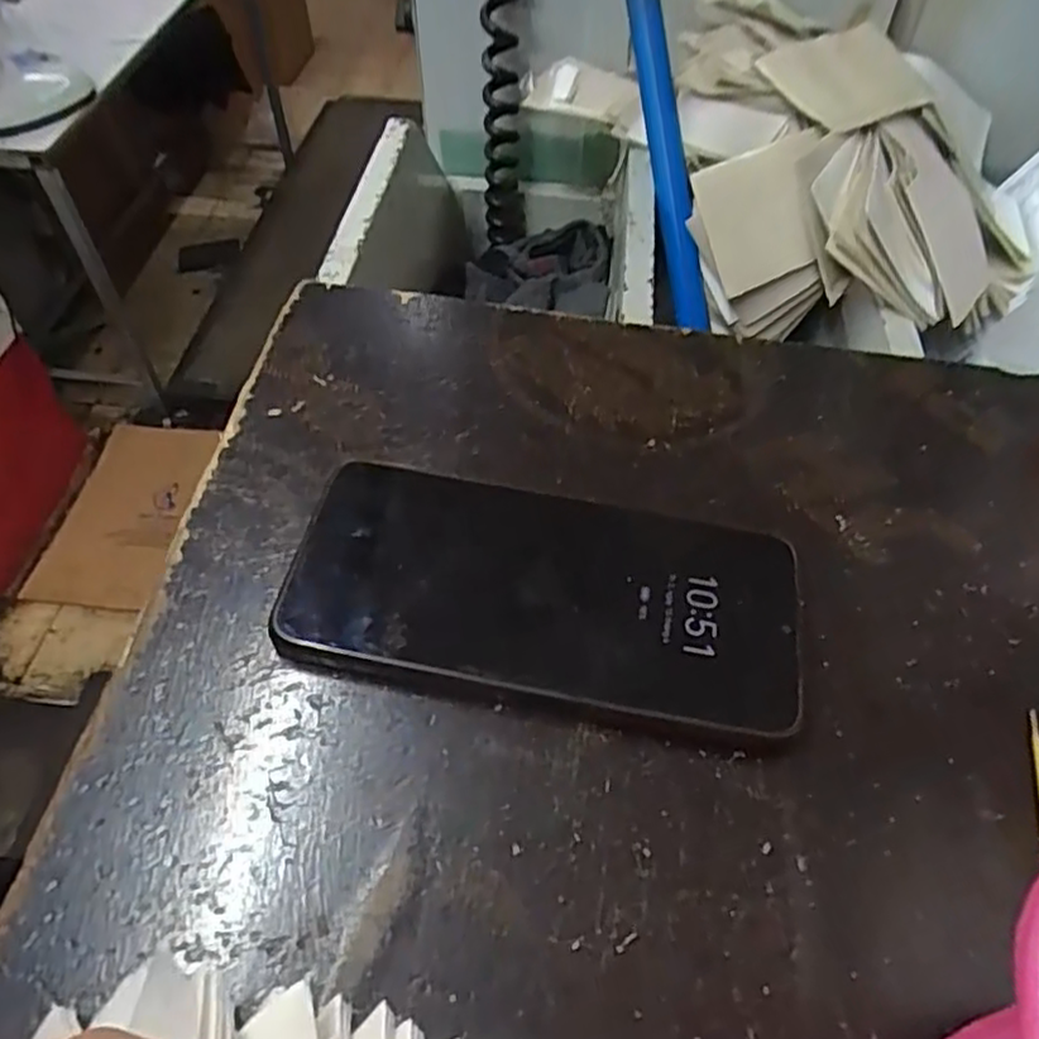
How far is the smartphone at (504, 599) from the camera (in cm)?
25.3
